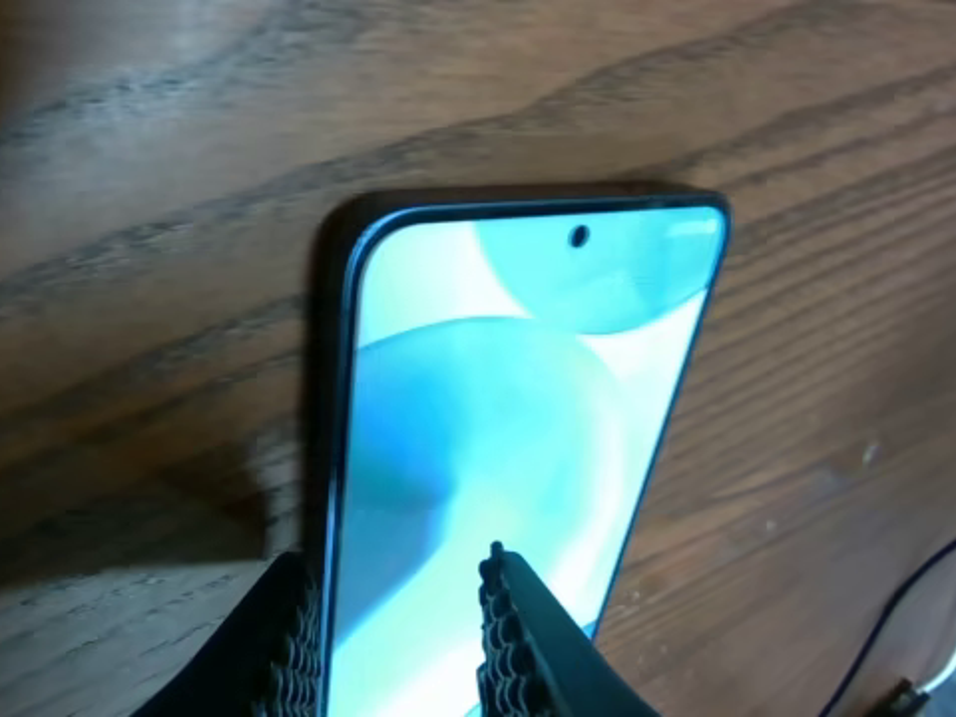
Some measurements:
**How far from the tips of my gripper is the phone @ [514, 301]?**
about 0.05 m

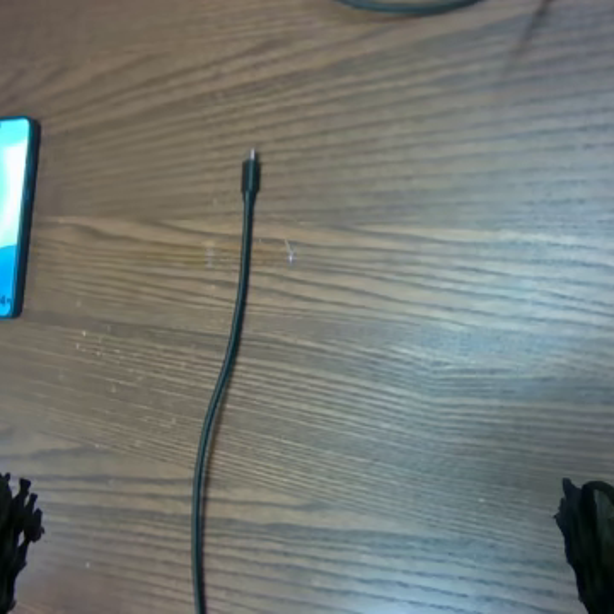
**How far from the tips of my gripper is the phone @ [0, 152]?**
about 0.44 m

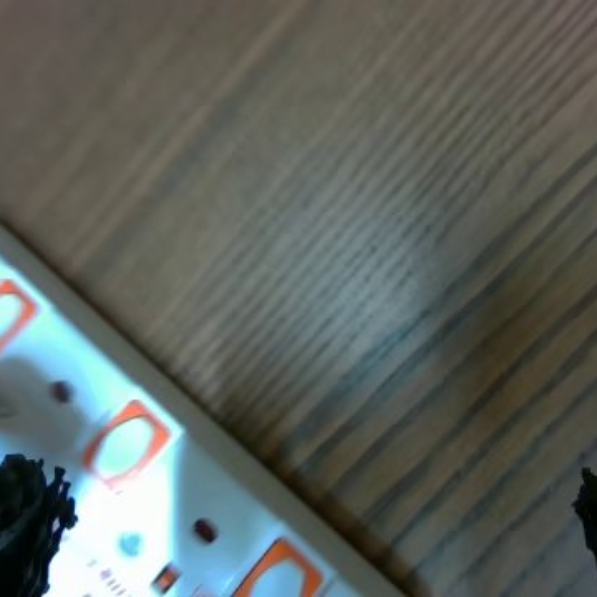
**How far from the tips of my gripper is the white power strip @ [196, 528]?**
about 0.06 m

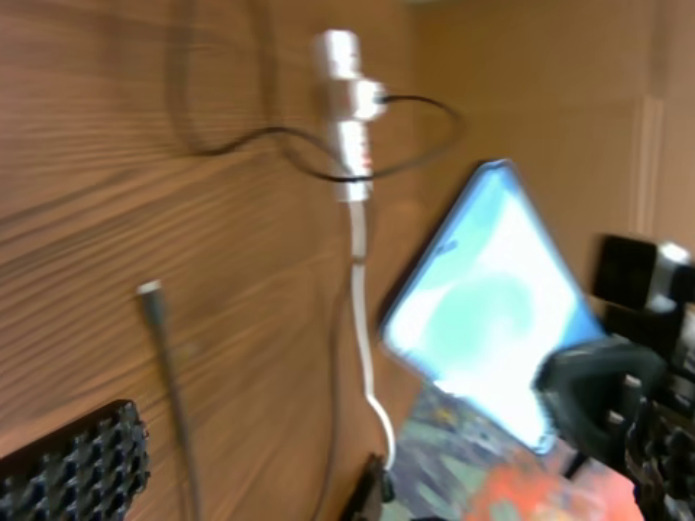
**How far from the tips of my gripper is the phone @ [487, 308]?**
about 0.10 m

